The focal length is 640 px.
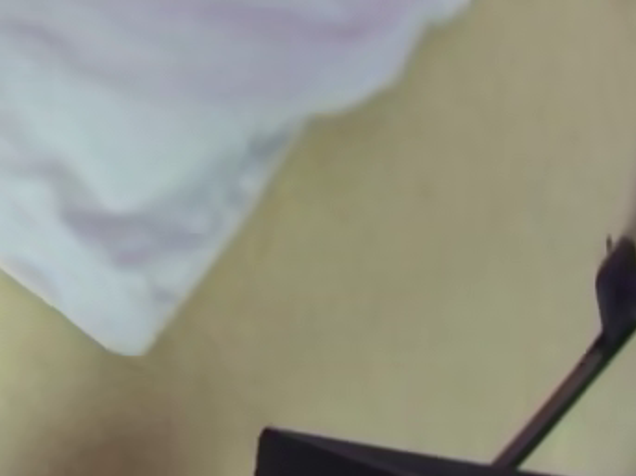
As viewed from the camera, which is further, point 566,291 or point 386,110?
point 566,291

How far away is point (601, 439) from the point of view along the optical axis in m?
0.388

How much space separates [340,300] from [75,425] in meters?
0.113

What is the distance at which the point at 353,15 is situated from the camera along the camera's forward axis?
25.1 centimetres

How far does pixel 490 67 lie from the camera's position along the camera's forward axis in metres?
0.294

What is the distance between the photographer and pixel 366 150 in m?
0.258

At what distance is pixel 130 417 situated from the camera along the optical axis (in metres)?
0.217

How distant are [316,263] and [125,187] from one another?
0.266 ft

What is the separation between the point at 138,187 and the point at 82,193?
19 millimetres

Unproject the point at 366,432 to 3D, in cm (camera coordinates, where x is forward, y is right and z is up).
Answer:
(27.4, 2.5, -8.3)

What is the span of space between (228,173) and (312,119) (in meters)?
0.041

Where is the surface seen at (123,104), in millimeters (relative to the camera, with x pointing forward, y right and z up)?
(204, -63, 45)

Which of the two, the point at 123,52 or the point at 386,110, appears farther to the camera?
the point at 386,110

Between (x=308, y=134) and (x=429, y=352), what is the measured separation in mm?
113

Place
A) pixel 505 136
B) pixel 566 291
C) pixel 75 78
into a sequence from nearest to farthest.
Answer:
pixel 75 78 → pixel 505 136 → pixel 566 291

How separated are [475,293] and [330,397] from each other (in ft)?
0.290

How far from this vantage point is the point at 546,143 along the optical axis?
0.320 metres

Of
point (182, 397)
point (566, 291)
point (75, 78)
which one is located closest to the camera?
point (75, 78)

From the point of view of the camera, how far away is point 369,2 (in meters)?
0.255

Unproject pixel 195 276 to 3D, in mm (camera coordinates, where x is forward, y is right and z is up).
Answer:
(224, -43, -14)

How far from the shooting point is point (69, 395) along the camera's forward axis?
20.4cm

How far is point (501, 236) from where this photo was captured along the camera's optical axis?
305mm

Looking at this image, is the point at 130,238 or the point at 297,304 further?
the point at 297,304
